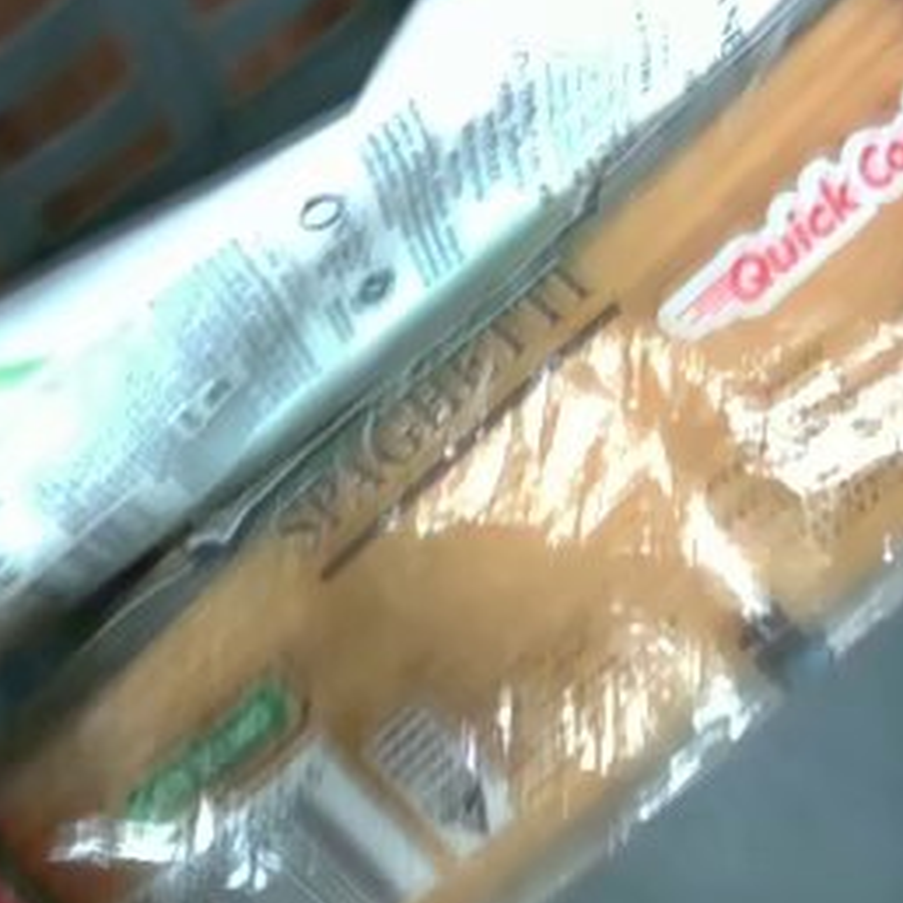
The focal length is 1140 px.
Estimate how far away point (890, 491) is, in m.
0.15
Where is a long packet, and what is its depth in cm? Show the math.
Position in the image: (456, 645)
Edge pixels: (441, 339), (762, 714)
Size in pixels = sqrt((762 - 441)^2 + (714 - 339)^2) = 494 px
Real size ≈ 7.0 cm
Depth = focal length * real size / size in pixels = 1140 * 7.0 / 494 = 16.2 cm
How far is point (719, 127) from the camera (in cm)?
15.9
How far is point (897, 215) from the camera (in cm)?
15.0
